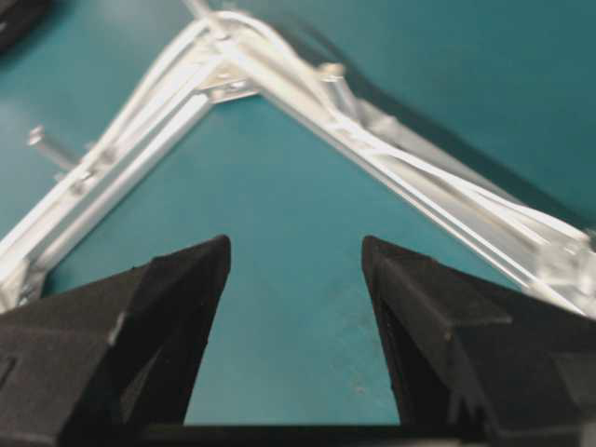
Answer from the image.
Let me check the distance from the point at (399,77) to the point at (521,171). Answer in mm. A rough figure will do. Around 113 mm, point to point.
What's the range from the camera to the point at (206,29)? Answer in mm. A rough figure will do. The camera is 446 mm from the point at (206,29).
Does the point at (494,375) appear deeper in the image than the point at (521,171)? nope
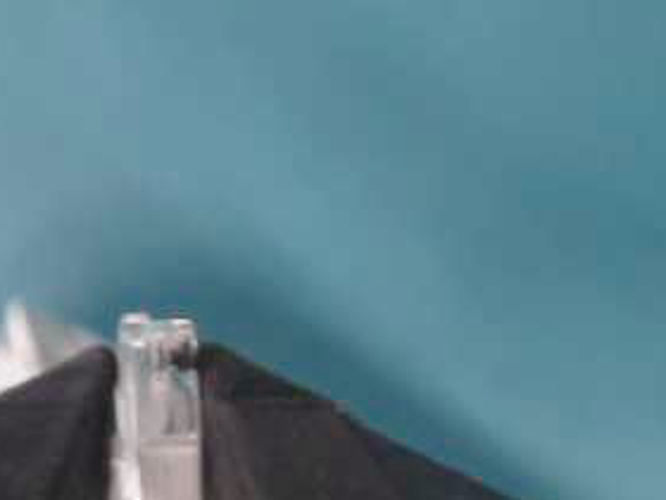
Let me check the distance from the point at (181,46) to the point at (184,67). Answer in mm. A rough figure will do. Around 3 mm, point to point.
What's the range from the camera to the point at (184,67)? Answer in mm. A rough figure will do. The camera is 223 mm from the point at (184,67).
